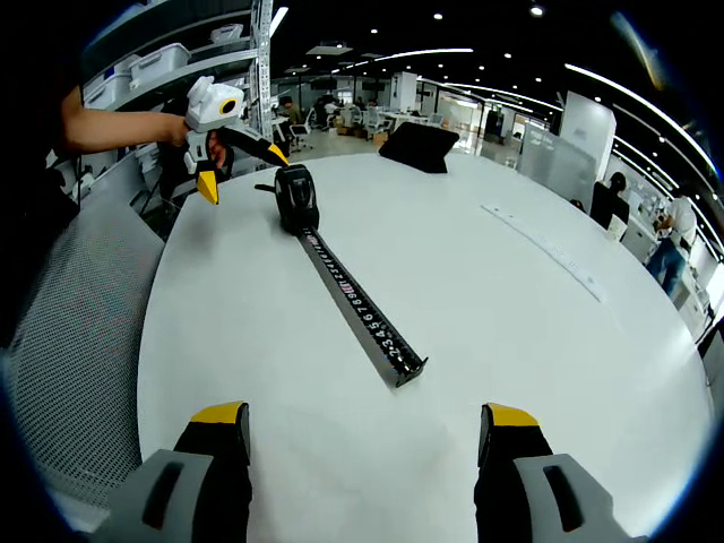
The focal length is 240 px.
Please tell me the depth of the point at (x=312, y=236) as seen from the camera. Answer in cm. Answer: That's 29cm.
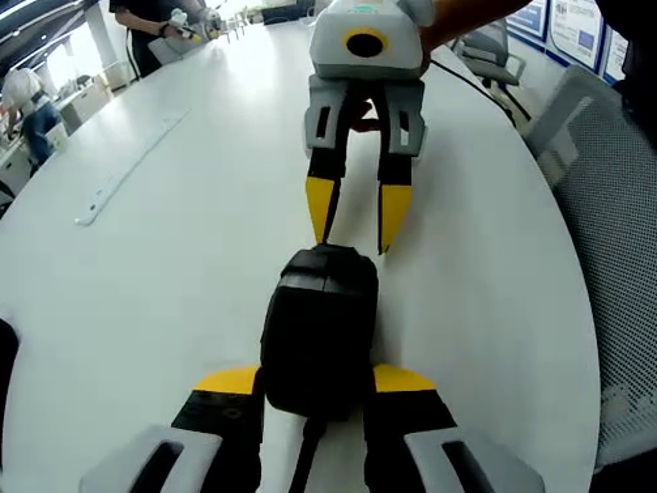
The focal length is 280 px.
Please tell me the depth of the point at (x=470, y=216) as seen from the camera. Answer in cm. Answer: That's 24cm.
